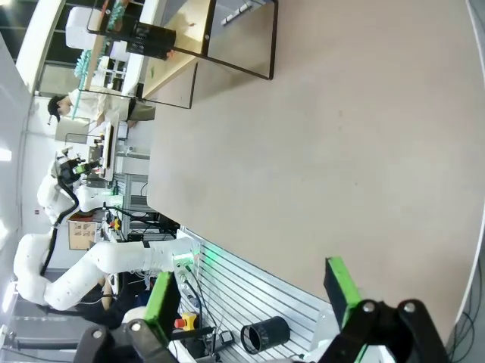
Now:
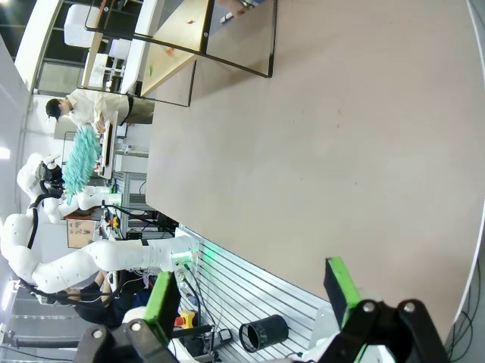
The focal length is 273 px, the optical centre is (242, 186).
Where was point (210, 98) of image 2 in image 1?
[211, 100]
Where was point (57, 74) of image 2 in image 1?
[59, 76]
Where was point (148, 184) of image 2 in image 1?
[149, 185]
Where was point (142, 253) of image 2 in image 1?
[143, 255]
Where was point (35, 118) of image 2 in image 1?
[36, 119]
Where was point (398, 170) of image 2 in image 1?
[399, 172]
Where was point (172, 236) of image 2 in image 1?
[173, 237]
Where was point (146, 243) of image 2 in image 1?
[148, 245]
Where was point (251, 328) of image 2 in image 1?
[253, 330]
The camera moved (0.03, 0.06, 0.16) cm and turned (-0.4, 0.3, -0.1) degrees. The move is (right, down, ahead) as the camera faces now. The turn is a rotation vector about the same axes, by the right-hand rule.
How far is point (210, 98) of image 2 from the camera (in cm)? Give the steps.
Match in image 1: (211, 100)
Lens distortion: small
With the camera's turn undone = (211, 100) rotated by (0.4, -0.3, 0.1) degrees = (210, 98)
Shift in x = 210 − 210 = 0 px, too small to triangulate
Depth ≈ 72.9 cm
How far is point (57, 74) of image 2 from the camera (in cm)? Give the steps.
Match in image 1: (59, 76)
Lens distortion: too large to triangulate
Depth ≈ 397.7 cm
